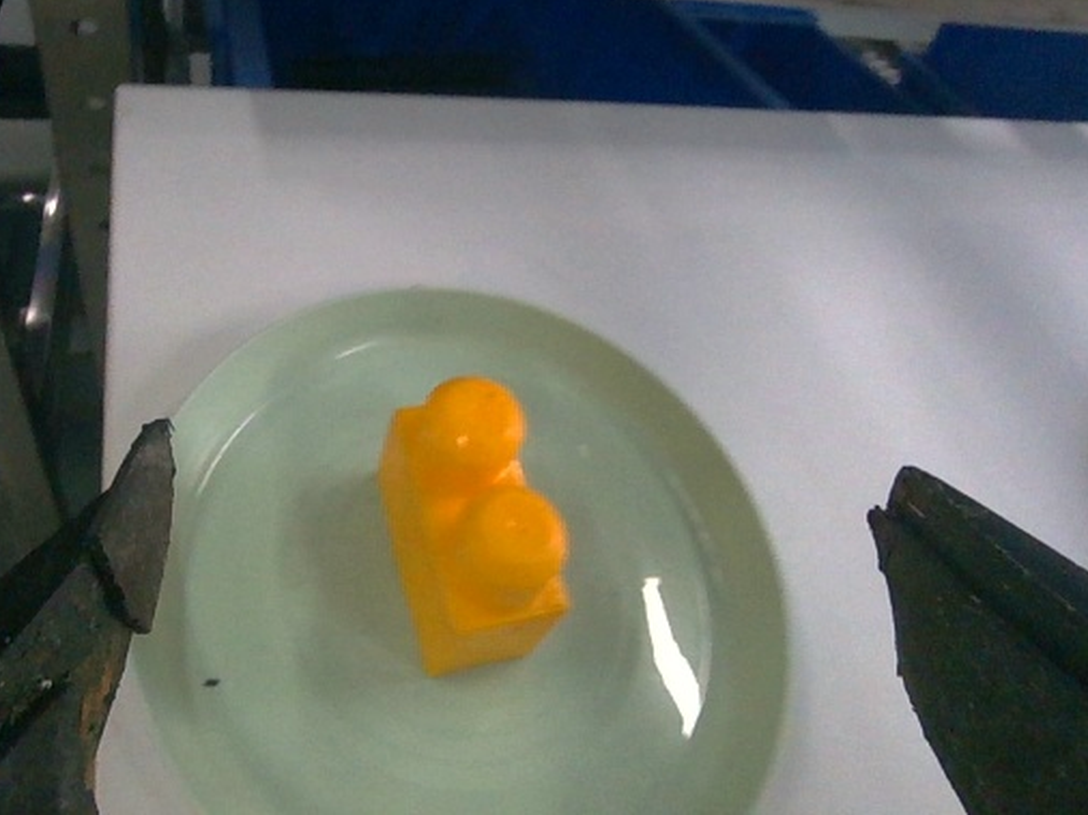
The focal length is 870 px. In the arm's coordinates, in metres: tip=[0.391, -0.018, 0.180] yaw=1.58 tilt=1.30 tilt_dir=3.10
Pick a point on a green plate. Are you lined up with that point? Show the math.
Green plate: at (274, 646)
Going straight down, the gripper lands: below the image
Error right in the image ≈ -0.029 m
Error up in the image ≈ 0.042 m
Image right, in the arm's axes = (cos(yaw), sin(yaw)) = (cos(1.58), sin(1.58)) = (-0.009, 1.000)
Image up, in the arm's axes = (-sin(yaw), cos(yaw)) = (-1.000, -0.009)
Move = error right × image right + error up × image up = -0.029 × (-0.009, 1.000) + 0.042 × (-1.000, -0.009) = (-0.042, -0.029) m
Target = tip + move = (0.391, -0.018) + (-0.042, -0.029) = (0.349, -0.047) m
Length of the move = √((-0.042)² + (-0.029)²) = 0.051 m
Lined up (within 0.02 m)? 0.051 ≥ 0.02, so no
